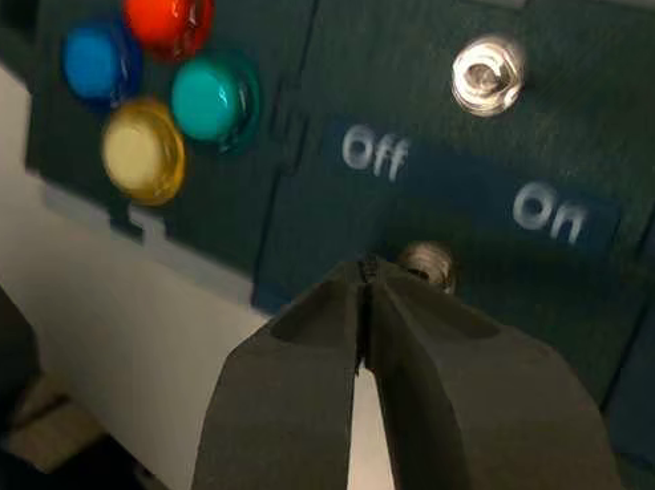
camera depth of the yellow button - 17 centimeters
